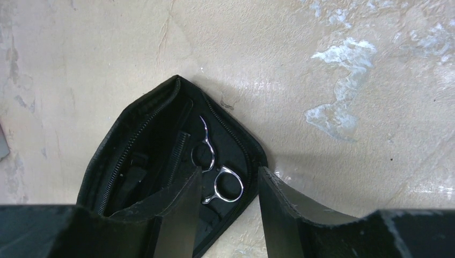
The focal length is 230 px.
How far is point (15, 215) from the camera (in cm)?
3.2
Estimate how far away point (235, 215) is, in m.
0.185
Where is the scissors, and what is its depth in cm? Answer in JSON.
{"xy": [225, 170], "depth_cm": 17.9}
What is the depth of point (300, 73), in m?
0.149
